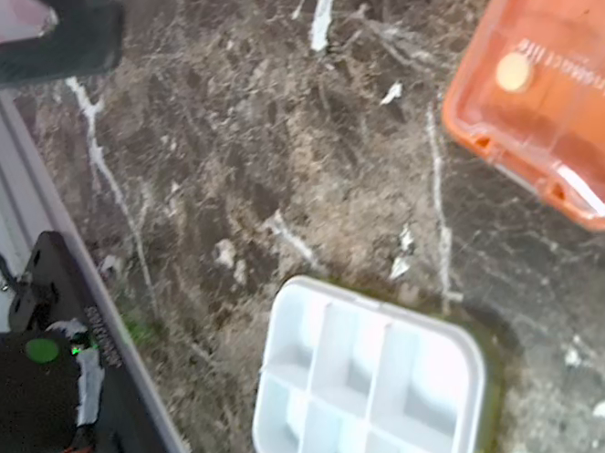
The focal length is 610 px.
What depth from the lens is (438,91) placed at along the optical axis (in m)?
0.21

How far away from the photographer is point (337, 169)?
245 millimetres

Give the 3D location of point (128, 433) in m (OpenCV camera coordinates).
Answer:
(-0.079, 0.090, 0.322)

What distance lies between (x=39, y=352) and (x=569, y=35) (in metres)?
0.29

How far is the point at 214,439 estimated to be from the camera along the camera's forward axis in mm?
290

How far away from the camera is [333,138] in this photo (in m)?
0.25

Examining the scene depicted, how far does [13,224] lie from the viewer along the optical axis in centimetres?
47.9

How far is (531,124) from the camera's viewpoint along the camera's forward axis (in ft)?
0.54

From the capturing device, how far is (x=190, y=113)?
0.33 m

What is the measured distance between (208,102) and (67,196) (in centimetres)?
15.0

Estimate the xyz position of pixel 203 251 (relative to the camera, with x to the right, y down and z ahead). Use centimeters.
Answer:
(-4.5, 0.9, 31.0)

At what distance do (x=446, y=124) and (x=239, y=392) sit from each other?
15.2cm

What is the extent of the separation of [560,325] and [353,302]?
7.0cm

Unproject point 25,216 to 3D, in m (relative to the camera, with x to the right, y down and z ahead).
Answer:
(-0.187, -0.010, 0.468)

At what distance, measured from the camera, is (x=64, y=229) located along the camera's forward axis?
42.3cm

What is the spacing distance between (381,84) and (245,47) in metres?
0.09

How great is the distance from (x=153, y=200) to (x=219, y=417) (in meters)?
0.12

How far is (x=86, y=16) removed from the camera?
15.0 centimetres
